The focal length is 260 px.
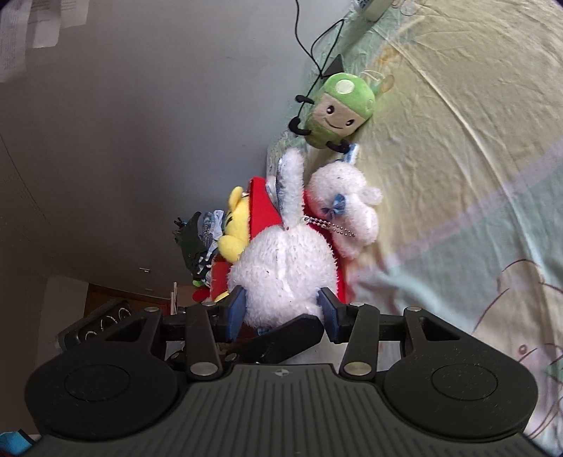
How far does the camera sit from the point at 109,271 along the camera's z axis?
1.967m

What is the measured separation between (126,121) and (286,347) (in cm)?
88.8

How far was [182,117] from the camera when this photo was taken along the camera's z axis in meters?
0.733

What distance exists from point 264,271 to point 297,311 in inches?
1.08

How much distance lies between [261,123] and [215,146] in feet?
0.614

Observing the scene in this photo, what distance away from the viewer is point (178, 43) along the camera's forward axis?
512mm

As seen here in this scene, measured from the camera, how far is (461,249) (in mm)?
185

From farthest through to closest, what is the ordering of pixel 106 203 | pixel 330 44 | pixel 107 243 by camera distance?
pixel 107 243 > pixel 106 203 > pixel 330 44

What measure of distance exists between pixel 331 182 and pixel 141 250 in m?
1.655

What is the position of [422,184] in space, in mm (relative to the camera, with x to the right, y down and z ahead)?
(146, -45, 240)

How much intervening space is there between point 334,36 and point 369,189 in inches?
18.01

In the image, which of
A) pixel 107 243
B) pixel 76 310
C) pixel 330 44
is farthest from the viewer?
pixel 76 310

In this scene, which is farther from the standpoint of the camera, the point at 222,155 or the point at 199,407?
the point at 222,155

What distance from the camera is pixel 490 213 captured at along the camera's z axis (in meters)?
0.162

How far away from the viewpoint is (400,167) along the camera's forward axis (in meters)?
0.274

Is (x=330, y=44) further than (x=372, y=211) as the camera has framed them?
Yes

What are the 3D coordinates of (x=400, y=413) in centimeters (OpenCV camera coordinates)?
(2.5, 3.9, 4.0)

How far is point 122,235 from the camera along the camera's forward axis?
1401 millimetres

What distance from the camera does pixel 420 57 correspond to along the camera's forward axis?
0.245 m

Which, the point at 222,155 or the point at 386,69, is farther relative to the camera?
the point at 222,155

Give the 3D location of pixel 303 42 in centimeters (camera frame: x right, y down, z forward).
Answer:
(5.5, -47.0, 54.0)

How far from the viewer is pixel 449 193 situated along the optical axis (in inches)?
8.13

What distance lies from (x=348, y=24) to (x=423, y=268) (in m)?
0.527
